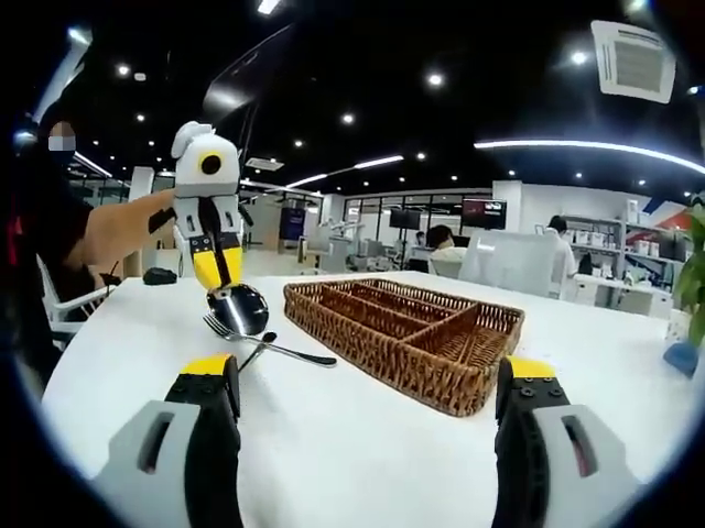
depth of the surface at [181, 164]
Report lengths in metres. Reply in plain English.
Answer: Around 0.159m.
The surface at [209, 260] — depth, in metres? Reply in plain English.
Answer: Roughly 0.185m from the viewpoint.
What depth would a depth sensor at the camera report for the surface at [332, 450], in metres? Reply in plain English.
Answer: The depth is 0.128m.
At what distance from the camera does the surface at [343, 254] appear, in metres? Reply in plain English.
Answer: The camera is 4.705m from the surface at [343, 254].
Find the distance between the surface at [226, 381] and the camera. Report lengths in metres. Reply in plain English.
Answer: Roughly 0.077m.
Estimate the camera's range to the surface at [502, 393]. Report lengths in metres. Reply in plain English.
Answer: About 0.081m from the camera.
